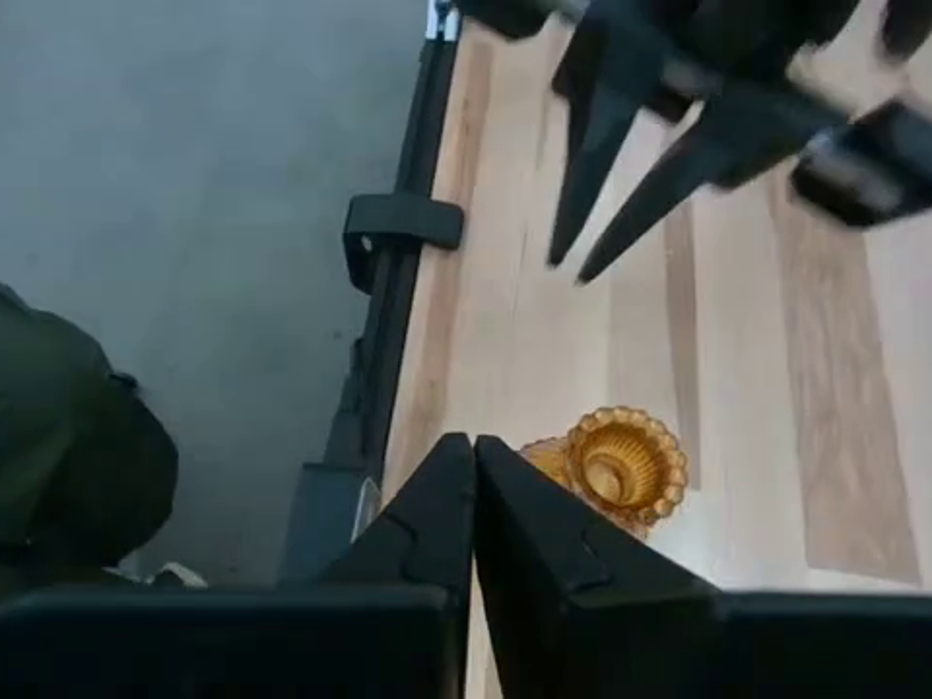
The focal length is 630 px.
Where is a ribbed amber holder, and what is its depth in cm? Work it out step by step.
Position in the image: (616, 463)
Endpoints: (575, 427), (679, 502)
Size in the image = √((679 − 575)² + (502 − 427)²) = 128 px
Real size ≈ 3.8 cm
Distance = focal length × real size ÷ size in the image = 630 × 3.8 ÷ 128 = 18.7 cm
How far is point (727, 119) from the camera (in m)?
0.20
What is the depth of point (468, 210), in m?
0.34
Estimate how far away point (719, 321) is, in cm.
31.3
